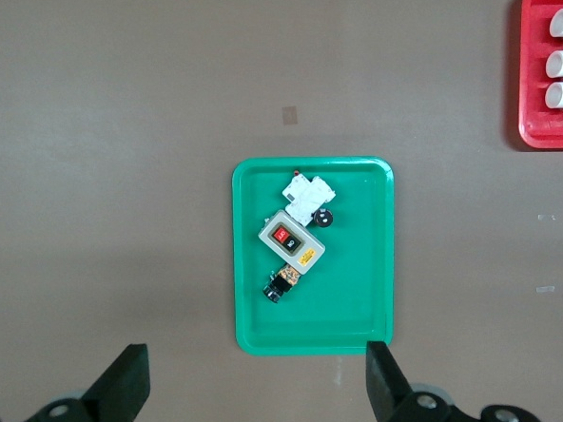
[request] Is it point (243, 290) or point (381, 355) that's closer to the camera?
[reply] Point (381, 355)
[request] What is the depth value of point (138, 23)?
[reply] 60.8 centimeters
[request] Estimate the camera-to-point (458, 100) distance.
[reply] 61.5 centimeters
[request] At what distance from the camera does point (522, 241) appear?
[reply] 63.2 centimeters
